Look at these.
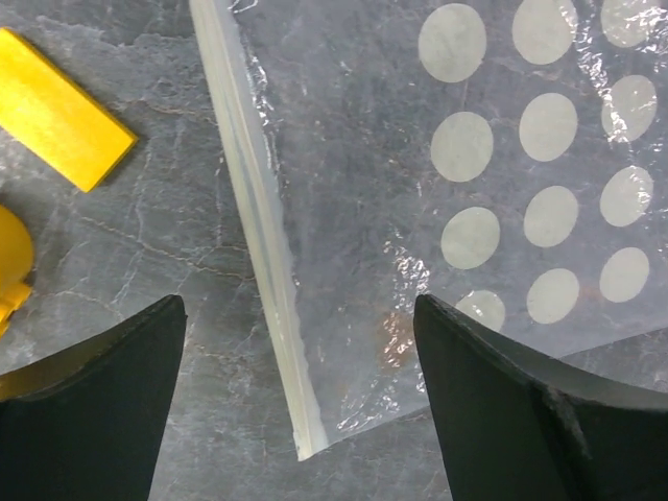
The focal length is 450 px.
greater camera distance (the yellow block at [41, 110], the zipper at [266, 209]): The zipper
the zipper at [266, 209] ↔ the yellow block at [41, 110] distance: 3.3 in
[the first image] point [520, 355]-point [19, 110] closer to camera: Point [520, 355]
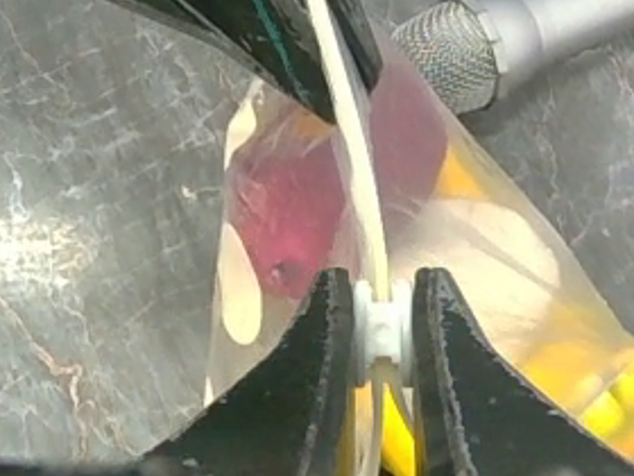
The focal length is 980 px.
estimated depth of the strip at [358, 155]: 6.3 in
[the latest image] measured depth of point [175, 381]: 15.0 in
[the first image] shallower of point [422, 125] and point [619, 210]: Point [422, 125]
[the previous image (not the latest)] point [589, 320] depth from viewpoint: 9.5 in
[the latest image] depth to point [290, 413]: 3.6 in
